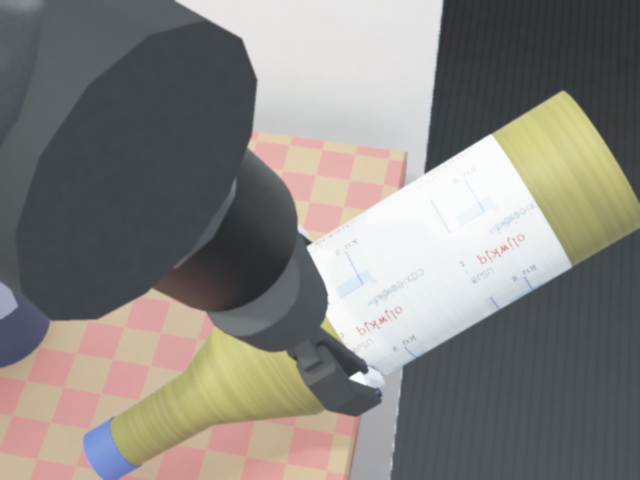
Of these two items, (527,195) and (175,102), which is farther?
(527,195)

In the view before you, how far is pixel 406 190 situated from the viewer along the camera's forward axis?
516mm

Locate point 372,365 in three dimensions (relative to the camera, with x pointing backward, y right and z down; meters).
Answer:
(-0.510, 0.025, 0.061)

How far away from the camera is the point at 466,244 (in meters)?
0.488

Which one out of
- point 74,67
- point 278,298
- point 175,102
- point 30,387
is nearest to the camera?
point 74,67

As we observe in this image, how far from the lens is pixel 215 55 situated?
268mm

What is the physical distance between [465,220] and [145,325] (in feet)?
0.771

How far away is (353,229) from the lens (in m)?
0.514

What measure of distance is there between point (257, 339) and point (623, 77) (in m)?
1.707

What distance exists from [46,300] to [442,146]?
64.73 inches

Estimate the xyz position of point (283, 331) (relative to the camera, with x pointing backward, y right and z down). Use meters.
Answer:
(-0.404, -0.014, 0.035)

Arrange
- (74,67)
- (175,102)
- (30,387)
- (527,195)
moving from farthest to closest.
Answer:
(30,387)
(527,195)
(175,102)
(74,67)

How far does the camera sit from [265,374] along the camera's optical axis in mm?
508

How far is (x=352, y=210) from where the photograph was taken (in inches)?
27.01

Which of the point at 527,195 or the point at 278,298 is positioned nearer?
the point at 278,298

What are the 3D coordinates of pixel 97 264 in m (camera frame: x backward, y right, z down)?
(-0.273, -0.058, 0.006)

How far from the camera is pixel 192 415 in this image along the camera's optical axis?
0.535 metres

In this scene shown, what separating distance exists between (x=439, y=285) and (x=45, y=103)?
0.287 metres

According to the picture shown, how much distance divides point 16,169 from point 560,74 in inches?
72.29

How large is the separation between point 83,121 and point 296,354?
0.203 metres

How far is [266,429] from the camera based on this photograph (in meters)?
0.595

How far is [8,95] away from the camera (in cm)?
23.1

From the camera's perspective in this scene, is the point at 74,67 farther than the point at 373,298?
No
